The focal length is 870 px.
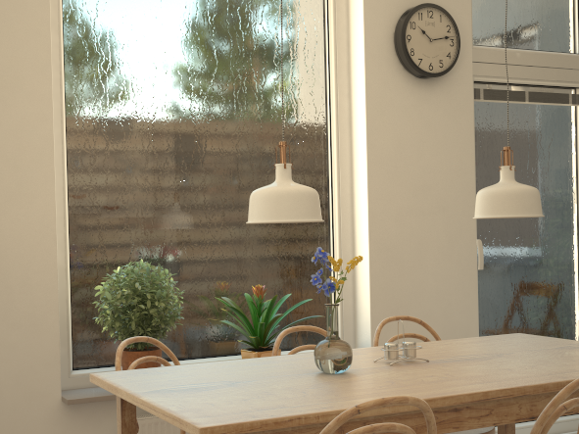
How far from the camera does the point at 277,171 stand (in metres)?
2.56

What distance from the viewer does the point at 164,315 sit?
358 cm

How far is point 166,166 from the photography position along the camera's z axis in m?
3.99

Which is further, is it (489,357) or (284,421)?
(489,357)

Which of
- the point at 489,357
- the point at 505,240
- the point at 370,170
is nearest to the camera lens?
the point at 489,357

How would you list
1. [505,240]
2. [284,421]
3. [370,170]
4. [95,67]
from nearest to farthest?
[284,421] < [95,67] < [370,170] < [505,240]

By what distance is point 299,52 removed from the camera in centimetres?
435

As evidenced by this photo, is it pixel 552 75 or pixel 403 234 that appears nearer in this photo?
pixel 403 234

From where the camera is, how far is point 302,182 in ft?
14.2

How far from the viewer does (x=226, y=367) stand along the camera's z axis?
2802mm

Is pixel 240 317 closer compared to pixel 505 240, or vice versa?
pixel 240 317

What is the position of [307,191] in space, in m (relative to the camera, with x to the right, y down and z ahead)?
(0.05, -0.07, 2.51)

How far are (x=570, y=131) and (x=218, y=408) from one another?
3608 millimetres

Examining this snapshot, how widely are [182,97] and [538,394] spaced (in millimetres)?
2231

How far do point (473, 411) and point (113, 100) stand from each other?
225cm

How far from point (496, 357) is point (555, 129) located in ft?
8.16

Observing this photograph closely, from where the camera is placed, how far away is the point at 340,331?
4.40 m

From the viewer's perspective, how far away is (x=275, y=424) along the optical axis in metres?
2.04

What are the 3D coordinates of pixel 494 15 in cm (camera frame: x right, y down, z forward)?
(111, -110, 489)

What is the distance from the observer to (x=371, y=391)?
7.75 feet

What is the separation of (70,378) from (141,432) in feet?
1.32

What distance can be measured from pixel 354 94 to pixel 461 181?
74 centimetres

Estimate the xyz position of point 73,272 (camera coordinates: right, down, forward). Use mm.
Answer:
(-949, 246, 3763)
